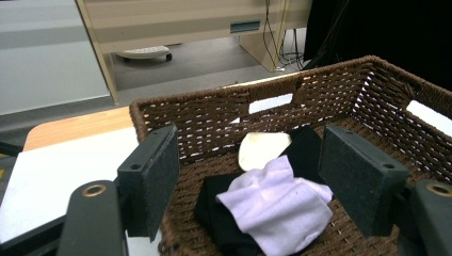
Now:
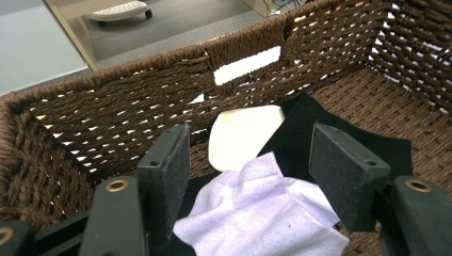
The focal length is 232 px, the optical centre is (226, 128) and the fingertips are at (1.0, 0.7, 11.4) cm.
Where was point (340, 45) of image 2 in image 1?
[332, 98]
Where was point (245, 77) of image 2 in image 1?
[268, 110]
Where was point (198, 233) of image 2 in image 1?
[236, 201]
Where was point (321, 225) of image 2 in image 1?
[315, 194]
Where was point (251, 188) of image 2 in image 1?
[271, 175]
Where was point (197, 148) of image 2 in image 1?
[228, 157]
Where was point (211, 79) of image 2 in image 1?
[247, 108]
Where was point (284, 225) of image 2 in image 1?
[294, 192]
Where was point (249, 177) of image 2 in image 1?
[271, 169]
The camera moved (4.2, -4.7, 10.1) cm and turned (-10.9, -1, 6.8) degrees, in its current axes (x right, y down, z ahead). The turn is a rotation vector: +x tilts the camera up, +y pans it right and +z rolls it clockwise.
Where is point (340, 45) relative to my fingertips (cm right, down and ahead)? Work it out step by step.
In image 1: (332, 98)
Lens distortion: small
Without the rotation = (332, 98) rotated by (10.9, 1, -6.8) degrees = (335, 37)
Shift in y = 37 − 45 = -8 px, too small to triangulate
Estimated depth ≈ 27.0 cm
Right of the camera = (x − centre x) × depth ÷ focal length = (340 − 226) × 27.0 ÷ 232 = 13.3 cm
Down from the camera = (y − centre y) × depth ÷ focal length = (45 − 128) × 27.0 ÷ 232 = -9.7 cm
From the fingertips = (right, down, depth) − fingertips = (13.3, -9.7, 27.0) − (1.0, 0.7, 11.4) = (12.3, -10.4, 15.6) cm
Between the fingers? no
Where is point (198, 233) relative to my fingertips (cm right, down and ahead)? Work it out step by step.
In image 1: (236, 201)
Lens distortion: small
Without the rotation = (236, 201) rotated by (10.9, 1, -6.8) degrees = (245, 153)
Shift in y = 153 − 233 = -80 px
Pixels from centre = 153 − 128 = 25 px
Depth = (focal length × move down − pixels from centre × move ahead) ÷ shift = (232 × (-4.7) − 25 × 10.1) ÷ (-80) = (-1090.4 − 252.5) ÷ (-80) = -1342.9 ÷ (-80) = 16.8 cm
Right of the camera = (x − centre x) × depth ÷ focal length = (198 − 226) × 16.8 ÷ 232 = -2.0 cm
Down from the camera = (y − centre y) × depth ÷ focal length = (233 − 128) × 16.8 ÷ 232 = 7.6 cm
From the fingertips = (right, down, depth) − fingertips = (-2.0, 7.6, 16.8) − (1.0, 0.7, 11.4) = (-3.0, 6.9, 5.4) cm
Between the fingers? no
